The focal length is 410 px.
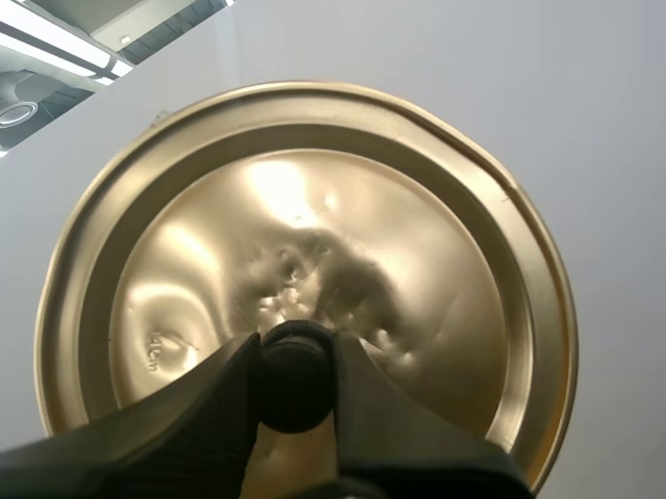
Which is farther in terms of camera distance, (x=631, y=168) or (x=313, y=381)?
(x=631, y=168)

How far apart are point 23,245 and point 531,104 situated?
1.390 feet

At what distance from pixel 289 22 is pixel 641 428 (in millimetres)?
460

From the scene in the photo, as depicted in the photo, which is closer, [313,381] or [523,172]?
[313,381]

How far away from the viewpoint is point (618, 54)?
12.47 inches

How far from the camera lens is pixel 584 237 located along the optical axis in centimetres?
33.6

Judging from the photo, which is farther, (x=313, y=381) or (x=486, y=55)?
(x=486, y=55)

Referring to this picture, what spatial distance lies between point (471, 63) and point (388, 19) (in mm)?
79

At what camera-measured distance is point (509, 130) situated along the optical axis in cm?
32.1

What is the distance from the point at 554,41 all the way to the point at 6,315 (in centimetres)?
49.2

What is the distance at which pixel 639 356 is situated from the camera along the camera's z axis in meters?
0.34

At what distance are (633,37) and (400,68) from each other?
18.4cm

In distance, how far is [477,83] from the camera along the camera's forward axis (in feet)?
1.06

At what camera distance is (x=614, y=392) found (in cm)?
34.4

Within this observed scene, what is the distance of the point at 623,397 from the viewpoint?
13.56 inches

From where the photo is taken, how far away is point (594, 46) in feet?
1.04

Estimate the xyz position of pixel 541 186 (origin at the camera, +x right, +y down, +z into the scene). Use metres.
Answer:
(0.163, -0.050, 0.326)

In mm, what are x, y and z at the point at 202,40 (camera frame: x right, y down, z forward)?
(-116, -175, 337)

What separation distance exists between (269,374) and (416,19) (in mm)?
327

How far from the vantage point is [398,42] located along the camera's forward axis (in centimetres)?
32.6

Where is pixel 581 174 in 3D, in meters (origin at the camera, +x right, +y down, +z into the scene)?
(0.195, -0.060, 0.325)
